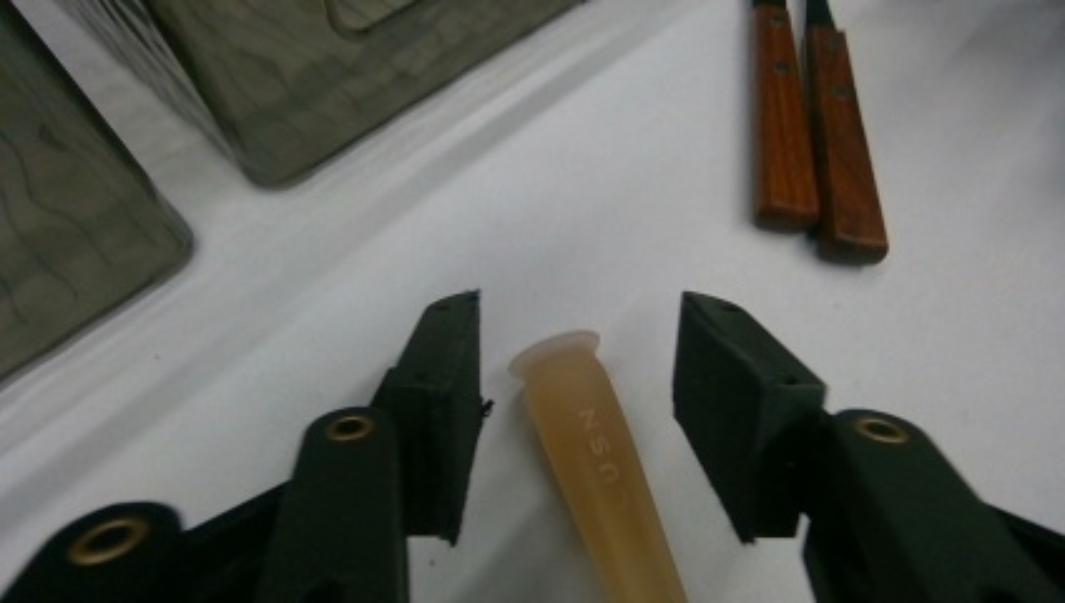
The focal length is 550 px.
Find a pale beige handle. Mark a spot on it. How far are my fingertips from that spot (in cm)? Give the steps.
Where the fingertips would meet: at (582, 332), depth ≈ 11.2 cm
Pale beige handle: at (578, 420), depth ≈ 10.7 cm
Ahead = object depth - fingertip depth = 10.7 - 11.2 = -0.5 cm
Right of the fingertips ≈ -0.1 cm
Down from the fingertips ≈ 1.7 cm
Distance = sqrt(ahead^2 + right^2 + down^2) = sqrt((-0.5)^2 + (-0.1)^2 + 1.7^2) = 1.8 cm
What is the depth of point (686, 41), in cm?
19.5
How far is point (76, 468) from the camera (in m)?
0.113
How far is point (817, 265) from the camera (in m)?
0.146
